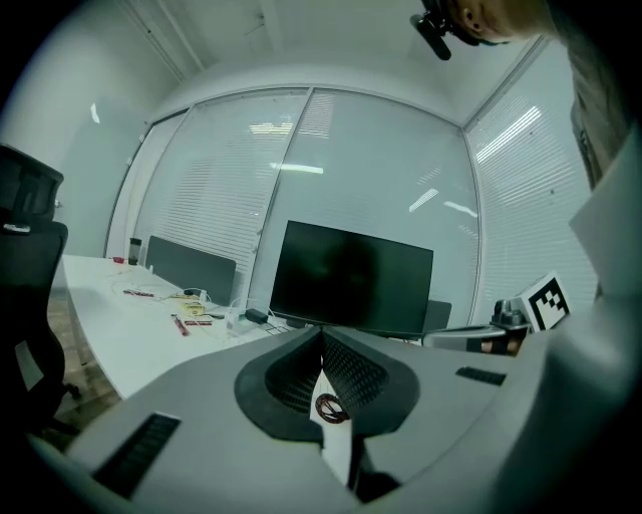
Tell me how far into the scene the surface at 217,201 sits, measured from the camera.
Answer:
Its depth is about 75.5 centimetres.
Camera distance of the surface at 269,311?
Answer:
About 52.0 centimetres.
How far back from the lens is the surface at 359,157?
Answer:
It's about 74.7 centimetres away.
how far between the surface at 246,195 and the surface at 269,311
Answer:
Somewhere around 62.0 centimetres.
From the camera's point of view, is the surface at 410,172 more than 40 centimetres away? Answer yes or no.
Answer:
Yes.
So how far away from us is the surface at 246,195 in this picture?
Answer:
The depth is 74.8 centimetres.
